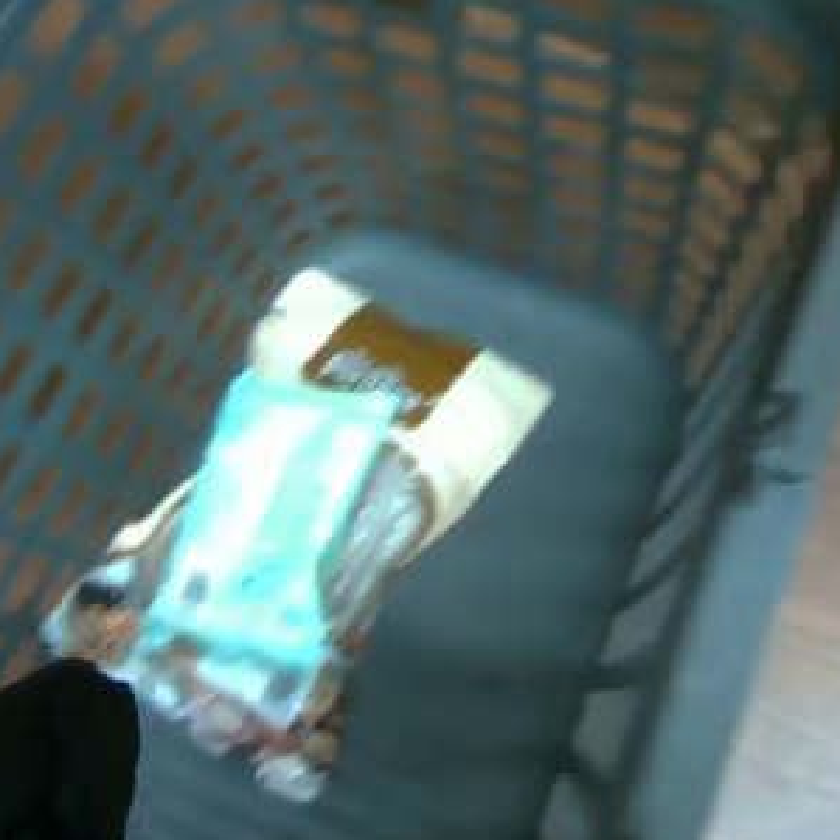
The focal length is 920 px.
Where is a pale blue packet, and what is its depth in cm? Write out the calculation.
Location: (296, 442)
Endpoints: (223, 684), (325, 392)
Span in pixels = √((325 − 223)² + (684 − 392)²) = 309 px
Actual span ≈ 13.8 cm
Depth = focal length × actual span / span in pixels = 920 × 13.8 / 309 = 41.1 cm
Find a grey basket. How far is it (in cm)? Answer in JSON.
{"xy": [552, 105], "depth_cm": 35.8}
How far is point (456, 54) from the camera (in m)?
0.35
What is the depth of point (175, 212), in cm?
40.1
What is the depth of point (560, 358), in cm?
48.6
